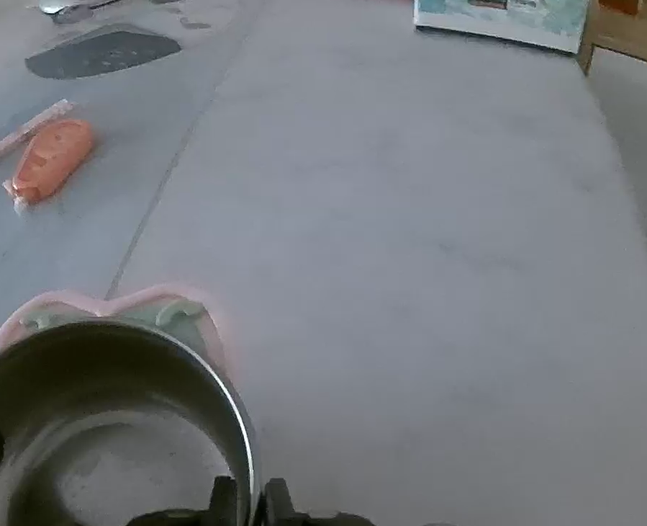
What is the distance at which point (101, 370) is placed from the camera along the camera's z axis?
16.7 centimetres

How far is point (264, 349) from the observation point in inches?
10.04

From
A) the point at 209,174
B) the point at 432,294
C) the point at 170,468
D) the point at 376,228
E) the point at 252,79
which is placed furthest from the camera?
the point at 252,79

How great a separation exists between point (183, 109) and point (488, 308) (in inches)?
10.64

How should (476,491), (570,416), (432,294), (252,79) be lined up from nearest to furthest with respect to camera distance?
(476,491)
(570,416)
(432,294)
(252,79)

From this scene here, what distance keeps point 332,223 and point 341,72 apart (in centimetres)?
17.9

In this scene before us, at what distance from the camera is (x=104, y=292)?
0.28 meters

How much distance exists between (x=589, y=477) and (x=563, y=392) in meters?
0.04

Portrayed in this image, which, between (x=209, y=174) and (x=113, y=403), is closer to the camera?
(x=113, y=403)

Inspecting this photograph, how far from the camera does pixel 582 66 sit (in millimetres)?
472

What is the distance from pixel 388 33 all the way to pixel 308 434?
1.287ft

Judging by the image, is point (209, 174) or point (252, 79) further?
point (252, 79)

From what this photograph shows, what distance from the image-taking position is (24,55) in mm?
516

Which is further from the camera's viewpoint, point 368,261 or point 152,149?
point 152,149

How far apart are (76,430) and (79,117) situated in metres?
0.32

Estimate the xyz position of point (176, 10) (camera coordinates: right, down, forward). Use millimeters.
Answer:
(-153, -293, 547)

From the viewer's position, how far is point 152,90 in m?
0.42

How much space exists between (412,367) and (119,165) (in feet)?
0.80

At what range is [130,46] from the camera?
49.0 cm

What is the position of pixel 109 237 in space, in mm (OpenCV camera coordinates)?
(-129, -19, 310)

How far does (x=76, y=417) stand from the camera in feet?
0.56

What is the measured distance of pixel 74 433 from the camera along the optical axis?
17.1 cm

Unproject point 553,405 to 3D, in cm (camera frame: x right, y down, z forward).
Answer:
(11.2, 6.3, 23.4)
